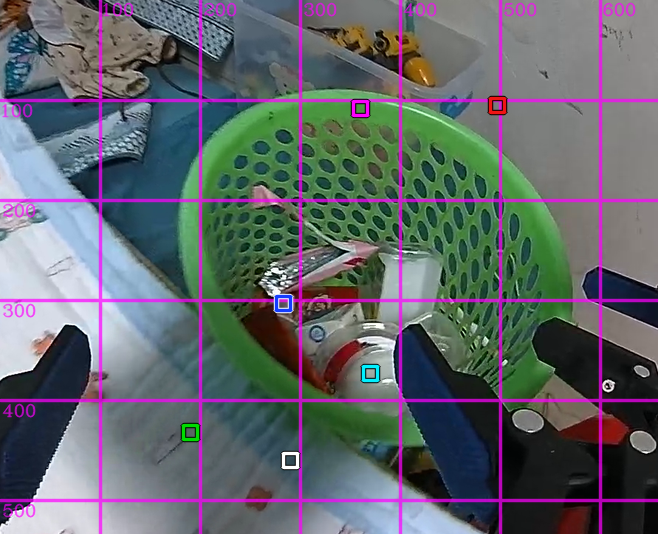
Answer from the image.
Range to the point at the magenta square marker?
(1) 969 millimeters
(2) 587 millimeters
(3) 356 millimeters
3
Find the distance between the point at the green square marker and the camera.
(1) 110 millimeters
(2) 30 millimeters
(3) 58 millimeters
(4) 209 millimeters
4
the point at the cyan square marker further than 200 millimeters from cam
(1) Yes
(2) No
1
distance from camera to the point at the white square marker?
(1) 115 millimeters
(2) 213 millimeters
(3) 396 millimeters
2
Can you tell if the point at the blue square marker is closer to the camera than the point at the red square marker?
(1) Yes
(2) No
1
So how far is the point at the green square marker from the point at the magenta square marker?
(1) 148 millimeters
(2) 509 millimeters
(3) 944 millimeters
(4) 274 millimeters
4
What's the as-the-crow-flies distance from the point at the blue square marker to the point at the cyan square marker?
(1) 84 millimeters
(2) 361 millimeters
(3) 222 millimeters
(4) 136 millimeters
4
